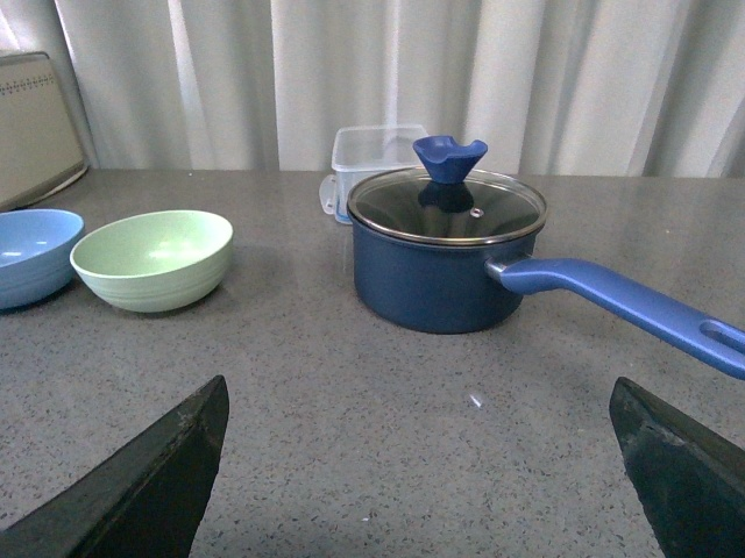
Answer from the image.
the long blue handle seen at column 710, row 340 range from camera (centimetres): 22.9
the long blue handle seen at column 710, row 340 left or right of hand: right
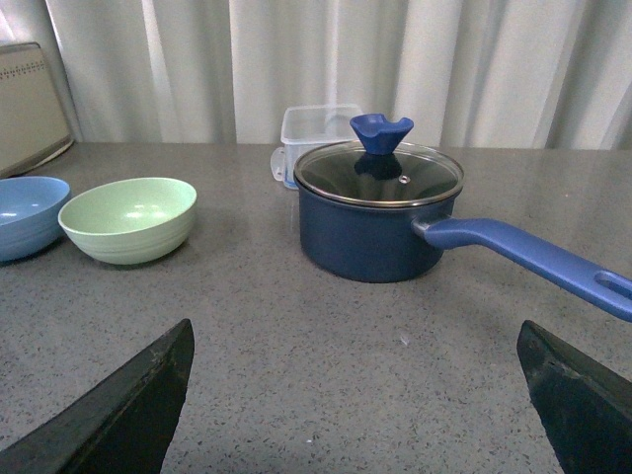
the long blue handle seen at column 597, row 285 range from camera (centimetres): 23.1
the long blue handle seen at column 597, row 285 left or right of hand: right
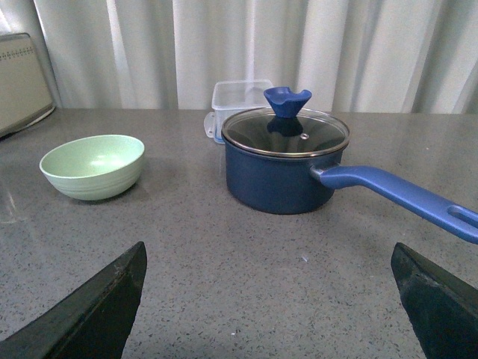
the long blue handle seen at column 455, row 218 range from camera (centimetres): 22.9
the long blue handle seen at column 455, row 218 left or right of hand: right
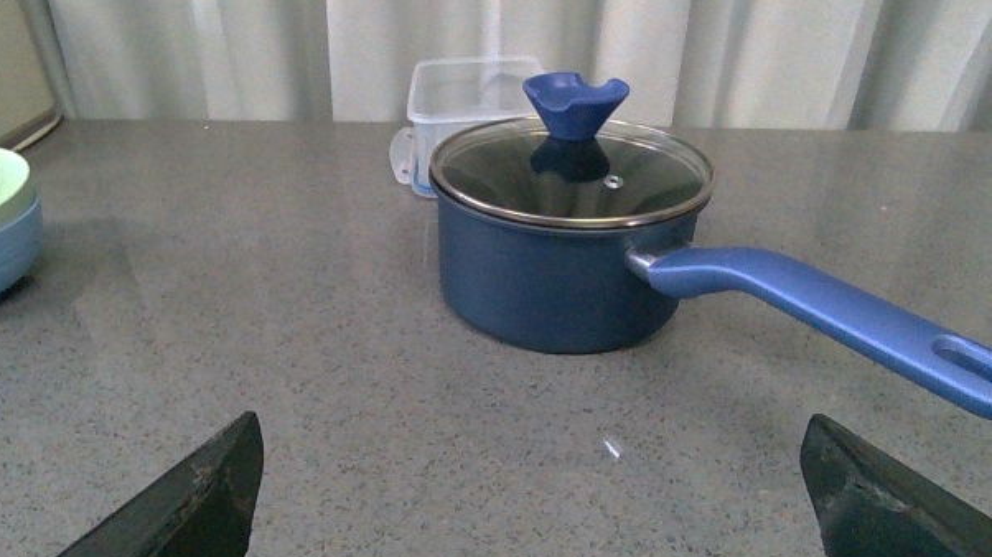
the long blue handle seen at column 943, row 361 range from camera (centimetres): 22.7
the long blue handle seen at column 943, row 361 left or right of hand: right
